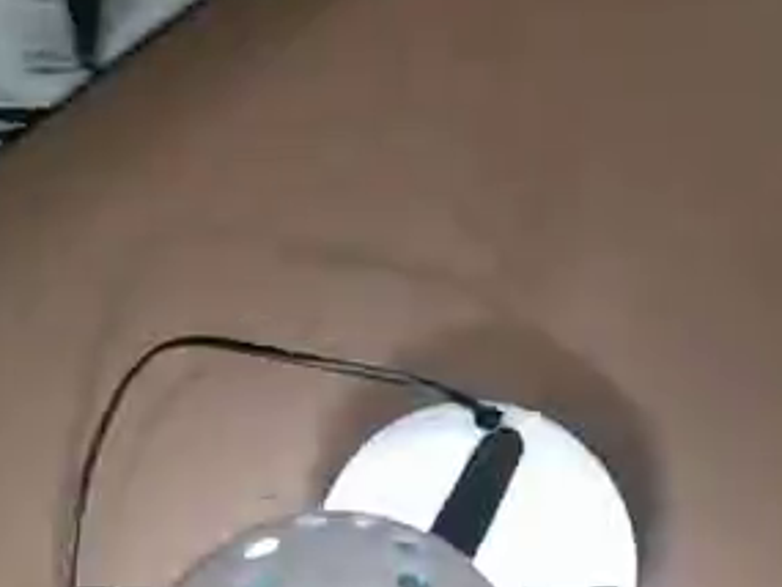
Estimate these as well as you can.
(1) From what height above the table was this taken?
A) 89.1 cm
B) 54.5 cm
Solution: B
